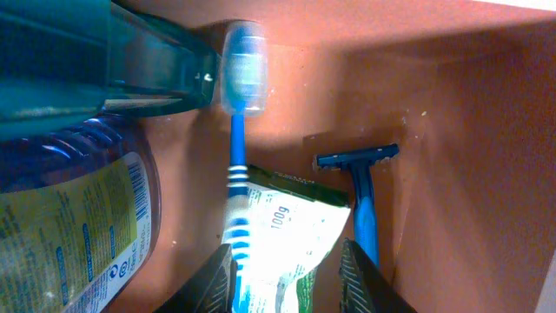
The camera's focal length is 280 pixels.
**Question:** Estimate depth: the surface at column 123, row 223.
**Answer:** 11.4cm

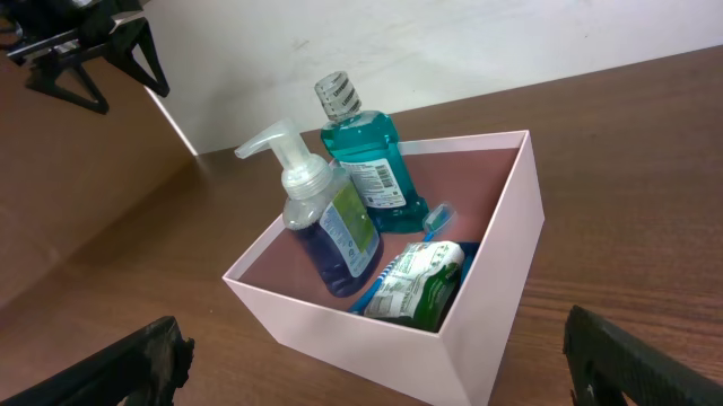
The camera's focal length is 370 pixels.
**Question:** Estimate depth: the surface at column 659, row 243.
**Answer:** 26.8cm

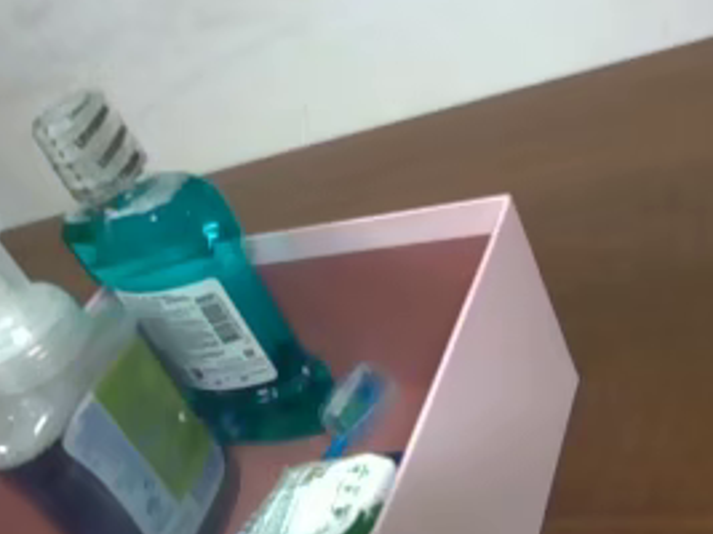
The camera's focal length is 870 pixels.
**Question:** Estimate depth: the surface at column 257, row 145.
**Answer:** 72.0cm

